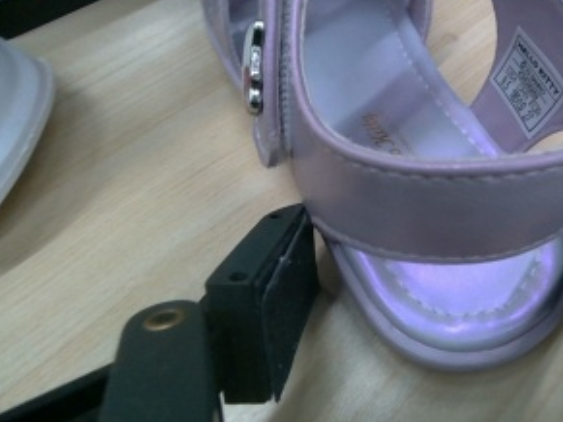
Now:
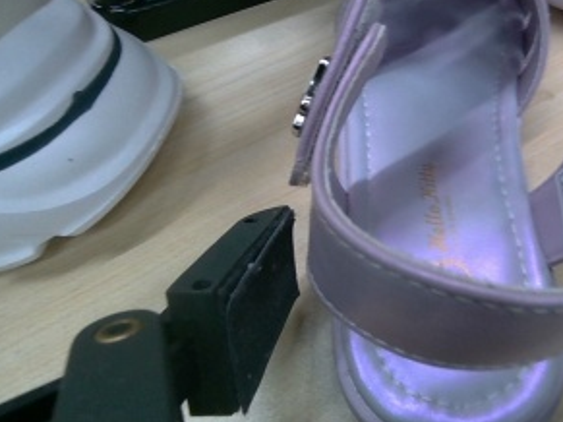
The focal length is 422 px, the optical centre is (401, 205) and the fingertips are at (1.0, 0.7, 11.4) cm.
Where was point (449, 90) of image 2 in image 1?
[351, 40]
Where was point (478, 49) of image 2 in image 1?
out of view
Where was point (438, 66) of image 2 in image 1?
[329, 21]
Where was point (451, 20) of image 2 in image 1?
out of view
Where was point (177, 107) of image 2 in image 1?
[49, 101]
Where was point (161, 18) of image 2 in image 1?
[26, 8]
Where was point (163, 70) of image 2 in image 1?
[24, 62]
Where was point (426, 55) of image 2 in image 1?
[312, 10]
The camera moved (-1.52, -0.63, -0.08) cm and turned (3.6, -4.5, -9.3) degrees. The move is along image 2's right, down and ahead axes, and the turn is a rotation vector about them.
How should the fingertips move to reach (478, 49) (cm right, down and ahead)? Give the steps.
In image 1: out of view, so can't triangulate
Depth ≈ 13.1 cm
Right of the camera = (x - centre x) * depth / focal length = (478 - 401) * 13.1 / 422 = 2.4 cm
Down from the camera = (y - centre y) * depth / focal length = (49 - 205) * 13.1 / 422 = -4.8 cm
Offset = (right, down, depth) - fingertips = (2.4, -4.8, 13.1) - (1.0, 0.7, 11.4) = (1.4, -5.5, 1.7) cm
Between the fingers? no
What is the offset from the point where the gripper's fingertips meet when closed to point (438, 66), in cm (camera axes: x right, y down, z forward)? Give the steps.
In image 1: (329, 21)
Lens distortion: small
Without the rotation = (329, 21) rotated by (-3.6, 4.5, 9.3) degrees = (391, 47)
Parallax in x = 391 - 438 = -47 px
Pixels from centre = 391 - 401 = -10 px
Depth = (focal length * move right - pixels from centre * move ahead) / parallax = (422 * (-1.52) - (-10) * (-0.08)) / (-47) = (-641.44 - 0.8) / (-47) = -642.24 / (-47) = 13.7 cm
Right of the camera = (x - centre x) * depth / focal length = (438 - 401) * 13.7 / 422 = 1.2 cm
Down from the camera = (y - centre y) * depth / focal length = (66 - 205) * 13.7 / 422 = -4.5 cm
Offset = (right, down, depth) - fingertips = (1.2, -4.5, 13.7) - (1.0, 0.7, 11.4) = (0.2, -5.2, 2.3) cm
Between the fingers? no
